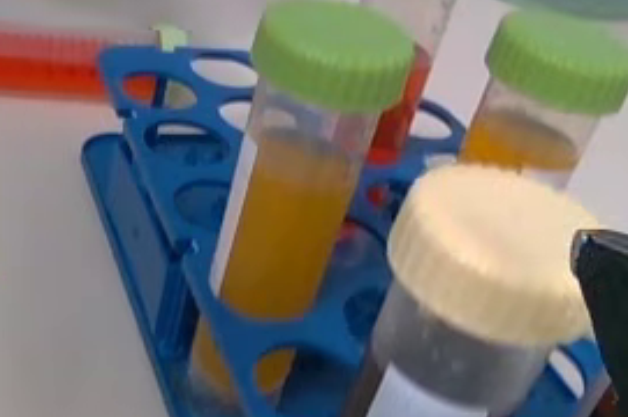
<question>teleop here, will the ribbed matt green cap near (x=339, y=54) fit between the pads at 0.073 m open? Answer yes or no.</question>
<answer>yes</answer>
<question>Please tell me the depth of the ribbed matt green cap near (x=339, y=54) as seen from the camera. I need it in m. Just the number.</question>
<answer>0.186</answer>
